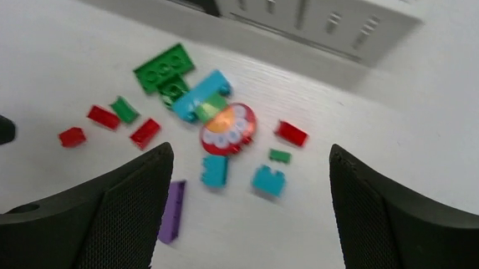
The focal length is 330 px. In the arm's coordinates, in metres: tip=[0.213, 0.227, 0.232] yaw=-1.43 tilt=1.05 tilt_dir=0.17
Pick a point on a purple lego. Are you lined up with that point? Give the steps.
Purple lego: pixel (169, 227)
Spot straight below the gripper: (267, 162)
Error right in the picture ≈ -0.098 m
Error up in the picture ≈ -0.067 m
Picture right, in the arm's axes = (cos(yaw), sin(yaw)) = (cos(-1.43), sin(-1.43)) = (0.140, -0.990)
Picture up, in the arm's axes = (-sin(yaw), cos(yaw)) = (0.990, 0.140)
Move = error right * picture right + error up * picture up = -0.098 * (0.140, -0.990) + (-0.067) * (0.990, 0.140) = (-0.080, 0.088) m
New position = tip + move = (0.213, 0.227) + (-0.080, 0.088) = (0.133, 0.315) m
Distance to move = sqrt((-0.080)^2 + 0.088^2) = 0.119 m
Lined up (within 0.02 m)? 0.119 >= 0.02, so no
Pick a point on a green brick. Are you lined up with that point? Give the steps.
Green brick: pixel (173, 63)
Spot straight below the gripper: (267, 162)
Error right in the picture ≈ -0.108 m
Error up in the picture ≈ 0.112 m
Picture right, in the arm's axes = (cos(yaw), sin(yaw)) = (cos(-1.43), sin(-1.43)) = (0.140, -0.990)
Picture up, in the arm's axes = (-sin(yaw), cos(yaw)) = (0.990, 0.140)
Move = error right * picture right + error up * picture up = -0.108 * (0.140, -0.990) + 0.112 * (0.990, 0.140) = (0.096, 0.123) m
New position = tip + move = (0.213, 0.227) + (0.096, 0.123) = (0.309, 0.350) m
Distance to move = sqrt(0.096^2 + 0.123^2) = 0.156 m
Lined up (within 0.02 m)? 0.156 >= 0.02, so no
